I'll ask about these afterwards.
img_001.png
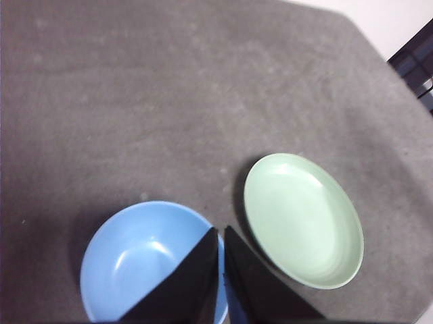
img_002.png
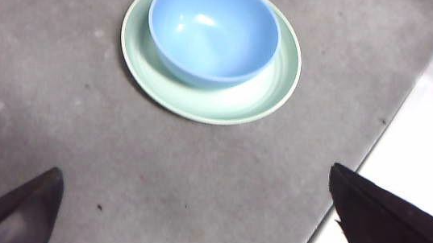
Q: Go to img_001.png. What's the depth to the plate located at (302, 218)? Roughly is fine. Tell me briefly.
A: Maybe 45 cm.
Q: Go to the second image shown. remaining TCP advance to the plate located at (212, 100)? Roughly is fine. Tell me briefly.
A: Approximately 25 cm.
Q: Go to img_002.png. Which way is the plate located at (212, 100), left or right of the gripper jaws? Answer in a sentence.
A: It's right for the plate located at (212, 100).
